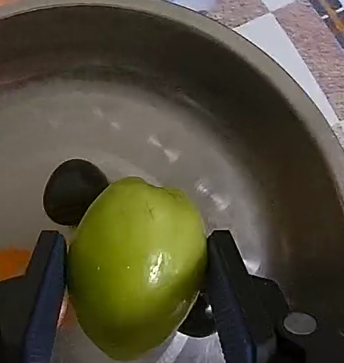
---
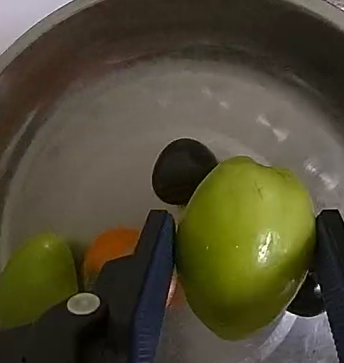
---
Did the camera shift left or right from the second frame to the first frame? right
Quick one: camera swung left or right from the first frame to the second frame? left
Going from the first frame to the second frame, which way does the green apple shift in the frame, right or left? right
